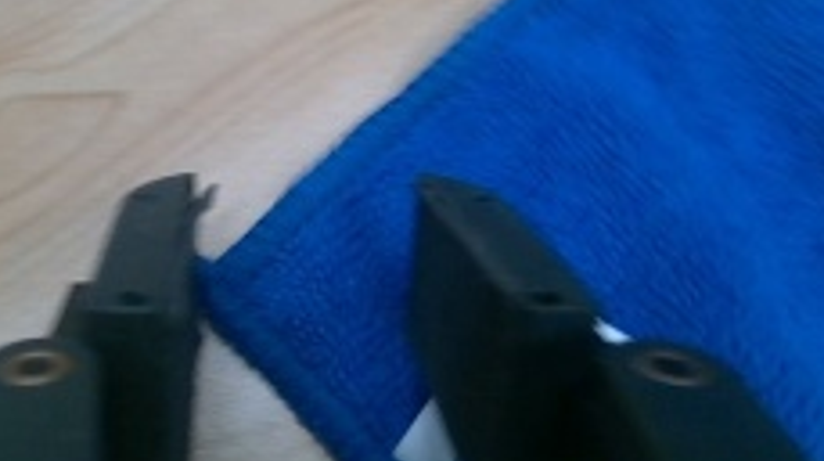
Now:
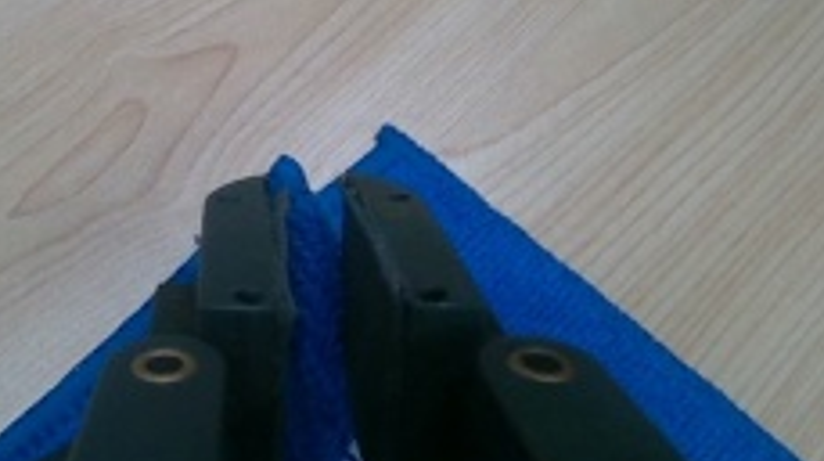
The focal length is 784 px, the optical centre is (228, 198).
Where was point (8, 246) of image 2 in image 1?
[297, 11]
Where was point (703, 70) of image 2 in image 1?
out of view
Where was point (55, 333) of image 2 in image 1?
[363, 100]
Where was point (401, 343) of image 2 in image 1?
on the gripper
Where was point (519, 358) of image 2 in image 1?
on the gripper
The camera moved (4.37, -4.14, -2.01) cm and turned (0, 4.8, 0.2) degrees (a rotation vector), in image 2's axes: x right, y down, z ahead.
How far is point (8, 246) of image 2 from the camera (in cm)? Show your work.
Match in image 1: (297, 11)
Lens distortion: small
Without the rotation = (297, 11) rotated by (0, -4.8, -0.2) degrees = (230, 12)
Disparity in y = 12 − 246 = -234 px
Pixels from centre = 12 − 198 = -186 px
Depth = (focal length × move down − pixels from centre × move ahead) ÷ disparity = (784 × (-4.14) − (-186) × (-2.01)) ÷ (-234) = (-3245.76 − 373.86) ÷ (-234) = -3619.62 ÷ (-234) = 15.5 cm
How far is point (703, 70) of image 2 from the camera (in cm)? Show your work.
Match in image 1: out of view, so can't triangulate
Estimated depth ≈ 18.6 cm
